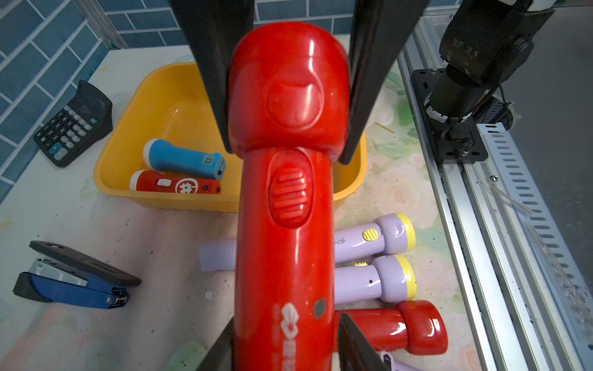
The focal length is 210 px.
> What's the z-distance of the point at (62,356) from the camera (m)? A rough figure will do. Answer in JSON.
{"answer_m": 0.24}
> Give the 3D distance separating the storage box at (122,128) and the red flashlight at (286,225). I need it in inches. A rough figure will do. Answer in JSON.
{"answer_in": 14}
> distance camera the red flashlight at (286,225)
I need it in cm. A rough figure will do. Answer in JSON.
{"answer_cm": 6}
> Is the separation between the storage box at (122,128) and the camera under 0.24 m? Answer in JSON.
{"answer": false}
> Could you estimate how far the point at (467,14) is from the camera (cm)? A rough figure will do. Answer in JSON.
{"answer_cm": 23}
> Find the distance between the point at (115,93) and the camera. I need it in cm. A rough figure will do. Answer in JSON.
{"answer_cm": 45}
